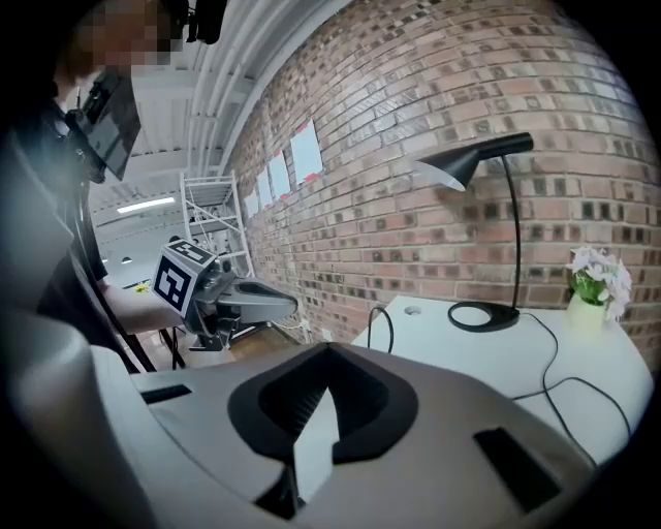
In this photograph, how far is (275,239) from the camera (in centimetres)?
115.1

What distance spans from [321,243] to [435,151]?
2.026 ft

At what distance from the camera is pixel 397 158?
0.441 m

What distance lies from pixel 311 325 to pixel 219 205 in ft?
7.459

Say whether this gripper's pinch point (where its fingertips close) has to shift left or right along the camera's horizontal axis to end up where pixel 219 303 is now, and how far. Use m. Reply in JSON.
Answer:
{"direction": "left", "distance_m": 0.124}

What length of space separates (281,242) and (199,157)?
2.111 metres

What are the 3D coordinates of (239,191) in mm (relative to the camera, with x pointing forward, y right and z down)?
(1522, -1013, -804)

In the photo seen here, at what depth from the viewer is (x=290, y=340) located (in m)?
1.486

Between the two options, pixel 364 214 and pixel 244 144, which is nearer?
pixel 364 214

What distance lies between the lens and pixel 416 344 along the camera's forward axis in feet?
1.036

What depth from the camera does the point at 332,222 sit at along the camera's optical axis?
716 mm

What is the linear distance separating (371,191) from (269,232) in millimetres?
927

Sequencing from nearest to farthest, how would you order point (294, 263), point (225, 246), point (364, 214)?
point (364, 214) → point (294, 263) → point (225, 246)

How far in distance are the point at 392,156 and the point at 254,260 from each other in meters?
1.609

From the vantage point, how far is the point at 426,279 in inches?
19.21

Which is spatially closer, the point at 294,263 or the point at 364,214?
the point at 364,214

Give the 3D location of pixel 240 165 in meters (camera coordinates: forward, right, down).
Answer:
(1.373, -0.951, -1.039)

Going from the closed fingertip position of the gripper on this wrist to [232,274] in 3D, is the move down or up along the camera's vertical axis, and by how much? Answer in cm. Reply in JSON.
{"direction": "up", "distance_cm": 3.6}

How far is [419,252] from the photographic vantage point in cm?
48.2

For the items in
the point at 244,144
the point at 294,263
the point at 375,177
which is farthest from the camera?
the point at 244,144

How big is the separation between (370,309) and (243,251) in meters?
1.498

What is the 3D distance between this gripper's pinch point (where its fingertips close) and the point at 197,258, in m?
0.178

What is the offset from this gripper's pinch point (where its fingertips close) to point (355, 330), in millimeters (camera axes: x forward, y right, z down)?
(682, 148, 305)

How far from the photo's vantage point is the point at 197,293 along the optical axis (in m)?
0.150

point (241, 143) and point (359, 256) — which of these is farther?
point (241, 143)

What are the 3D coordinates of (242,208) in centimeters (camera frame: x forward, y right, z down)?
(153.9, -96.0, -60.6)

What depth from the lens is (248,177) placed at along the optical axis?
4.167ft
